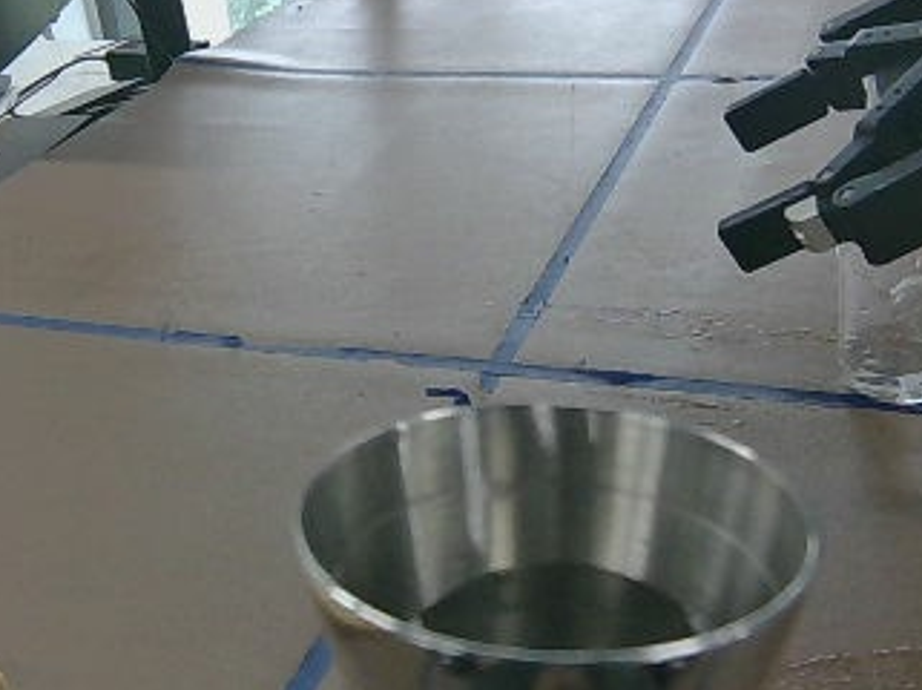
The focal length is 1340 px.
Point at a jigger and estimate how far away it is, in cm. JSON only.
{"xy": [555, 587], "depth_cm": 20.4}
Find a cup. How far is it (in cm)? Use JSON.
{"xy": [906, 332], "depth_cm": 54.1}
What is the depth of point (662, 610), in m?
0.200
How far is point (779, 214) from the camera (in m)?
0.506
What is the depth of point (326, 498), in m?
0.190
